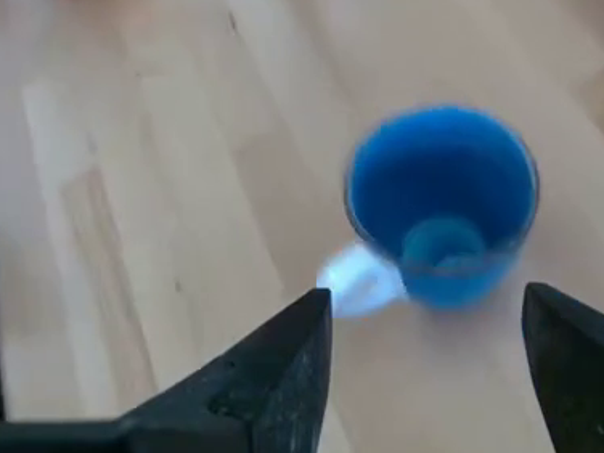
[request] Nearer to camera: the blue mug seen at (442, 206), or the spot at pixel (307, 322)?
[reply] The spot at pixel (307, 322)
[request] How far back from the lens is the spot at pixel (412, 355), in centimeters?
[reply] Approx. 29.5 cm
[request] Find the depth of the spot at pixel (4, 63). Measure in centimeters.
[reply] Approx. 49.9 cm
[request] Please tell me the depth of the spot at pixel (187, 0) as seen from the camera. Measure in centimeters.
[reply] Approx. 47.8 cm
